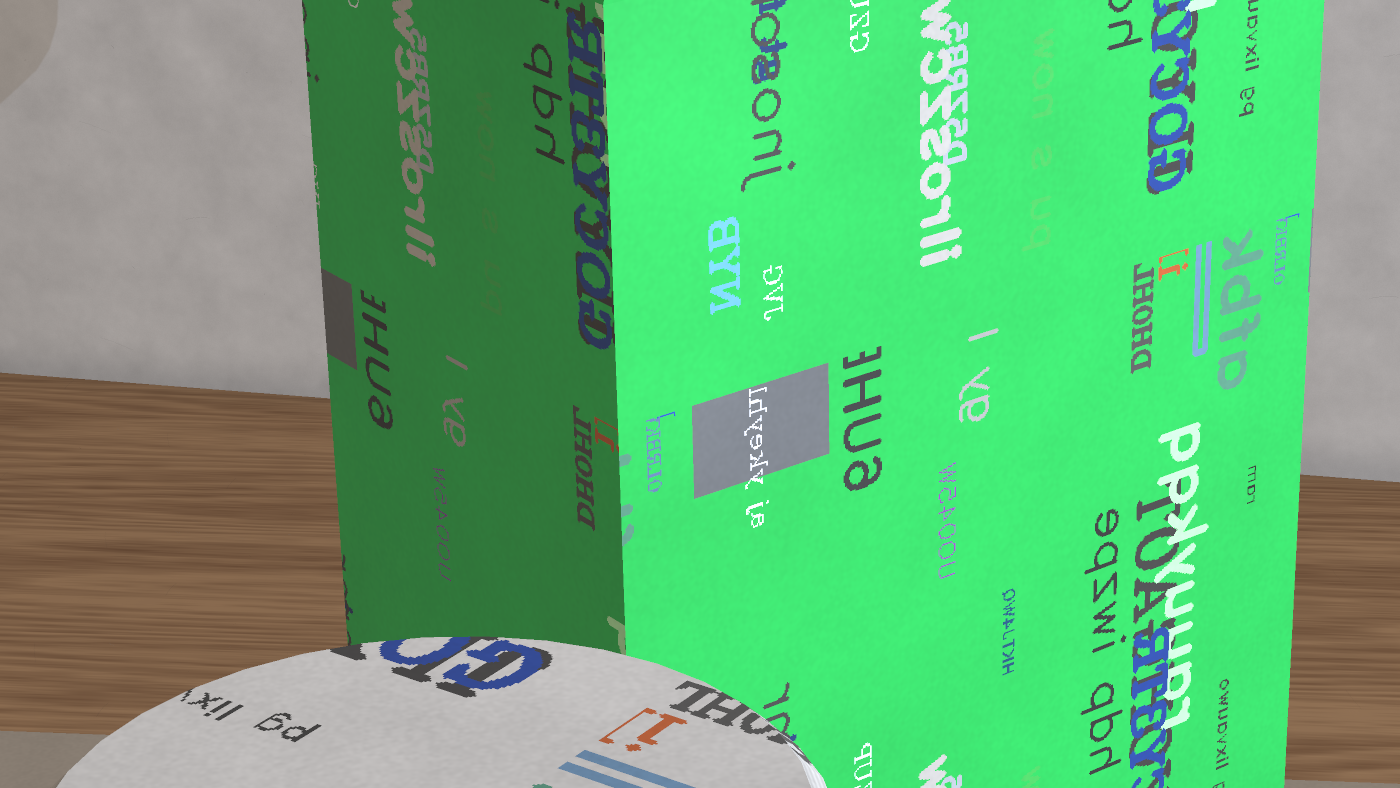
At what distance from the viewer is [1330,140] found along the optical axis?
8.744 feet

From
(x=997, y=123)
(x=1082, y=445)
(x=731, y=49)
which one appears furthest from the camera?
(x=1082, y=445)

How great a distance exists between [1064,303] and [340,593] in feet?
7.38

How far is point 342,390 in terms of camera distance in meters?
0.42

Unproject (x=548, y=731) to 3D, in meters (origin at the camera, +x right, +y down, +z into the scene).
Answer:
(-0.014, 0.030, 0.311)

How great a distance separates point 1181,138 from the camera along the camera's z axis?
406 millimetres

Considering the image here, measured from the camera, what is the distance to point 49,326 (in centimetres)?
300.6

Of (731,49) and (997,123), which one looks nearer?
(731,49)

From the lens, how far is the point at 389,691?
1.045ft

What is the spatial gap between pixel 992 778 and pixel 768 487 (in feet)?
0.20

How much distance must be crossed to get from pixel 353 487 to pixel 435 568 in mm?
19

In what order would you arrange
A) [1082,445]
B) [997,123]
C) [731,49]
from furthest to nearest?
1. [1082,445]
2. [997,123]
3. [731,49]

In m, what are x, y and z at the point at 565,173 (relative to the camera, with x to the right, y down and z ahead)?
(-0.014, -0.023, 0.363)

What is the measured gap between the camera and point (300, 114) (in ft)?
9.41

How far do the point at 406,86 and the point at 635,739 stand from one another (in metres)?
0.10

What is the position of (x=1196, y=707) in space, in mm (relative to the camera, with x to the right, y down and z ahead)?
(63, 40, 441)

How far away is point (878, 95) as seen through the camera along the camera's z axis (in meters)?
0.38

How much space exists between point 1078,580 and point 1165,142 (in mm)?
55

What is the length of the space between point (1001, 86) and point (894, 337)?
0.03 m

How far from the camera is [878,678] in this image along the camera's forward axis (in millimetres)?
404

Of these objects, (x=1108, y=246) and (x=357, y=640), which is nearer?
(x=1108, y=246)

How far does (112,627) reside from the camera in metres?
2.58
